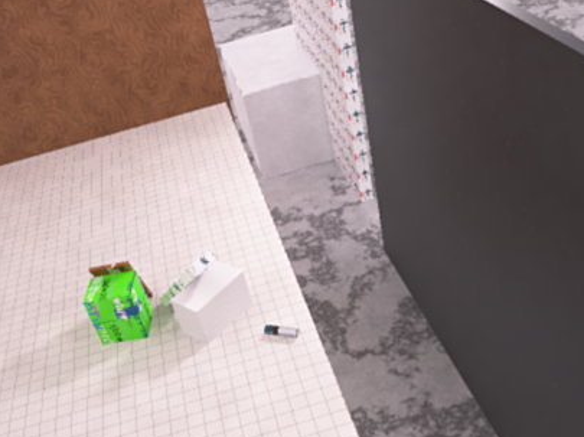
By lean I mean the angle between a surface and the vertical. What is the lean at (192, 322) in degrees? 1°
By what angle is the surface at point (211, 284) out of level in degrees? 0°
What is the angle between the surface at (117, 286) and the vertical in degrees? 90°
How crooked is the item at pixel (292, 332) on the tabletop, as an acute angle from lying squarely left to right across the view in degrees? 21°
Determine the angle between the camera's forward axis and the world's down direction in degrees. 57°
